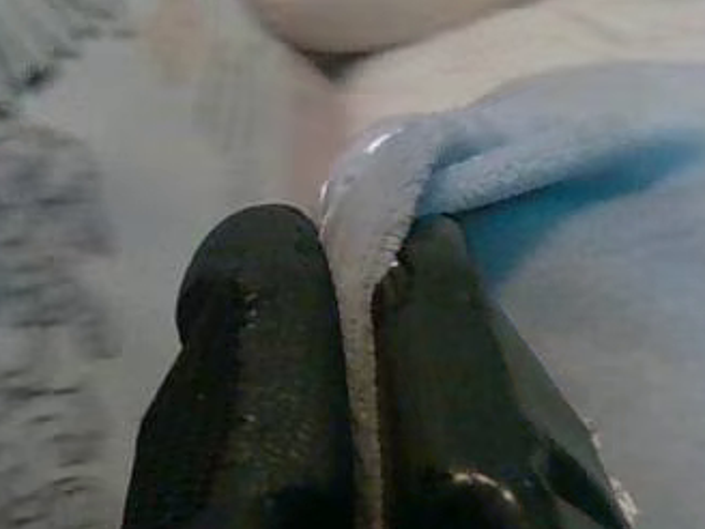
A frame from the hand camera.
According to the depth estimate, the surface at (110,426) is twenty-six centimetres from the camera.
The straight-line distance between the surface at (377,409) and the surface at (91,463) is nineteen centimetres.
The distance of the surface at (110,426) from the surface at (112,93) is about nineteen centimetres.
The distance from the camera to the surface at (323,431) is six centimetres.
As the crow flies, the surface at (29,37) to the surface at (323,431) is thirty-three centimetres.
